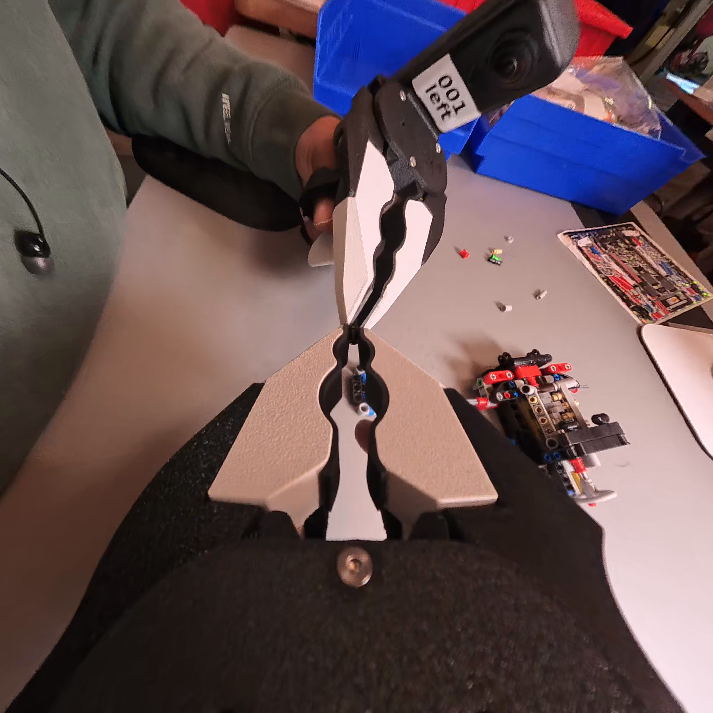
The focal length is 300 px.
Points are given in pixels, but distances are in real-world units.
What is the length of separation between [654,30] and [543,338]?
19.317 ft

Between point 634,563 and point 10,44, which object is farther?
point 634,563

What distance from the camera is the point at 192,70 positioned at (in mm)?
244

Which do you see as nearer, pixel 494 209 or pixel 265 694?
pixel 265 694

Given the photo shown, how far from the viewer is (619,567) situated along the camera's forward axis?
210 millimetres

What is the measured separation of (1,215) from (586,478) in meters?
0.35

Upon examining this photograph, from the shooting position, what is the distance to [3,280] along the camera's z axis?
0.479ft

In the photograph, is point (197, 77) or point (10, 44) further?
point (197, 77)

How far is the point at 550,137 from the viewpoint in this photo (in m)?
0.39

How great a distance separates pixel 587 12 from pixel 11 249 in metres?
0.90

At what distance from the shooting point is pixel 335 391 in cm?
10.5

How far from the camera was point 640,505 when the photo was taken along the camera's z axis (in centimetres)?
23.8

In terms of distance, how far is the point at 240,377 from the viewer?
0.21 meters

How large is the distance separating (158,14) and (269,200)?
15.0 cm

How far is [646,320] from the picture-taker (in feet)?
1.20

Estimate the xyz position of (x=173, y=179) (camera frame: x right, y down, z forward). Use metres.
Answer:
(-0.171, -0.166, 0.280)

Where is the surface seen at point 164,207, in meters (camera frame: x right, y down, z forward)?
(-0.176, -0.136, 0.273)

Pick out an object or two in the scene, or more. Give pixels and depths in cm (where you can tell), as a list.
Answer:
- small black pin (352,335)
- partly built lego vehicle (540,409): 22.5 cm
- instruction booklet (632,270): 41.7 cm
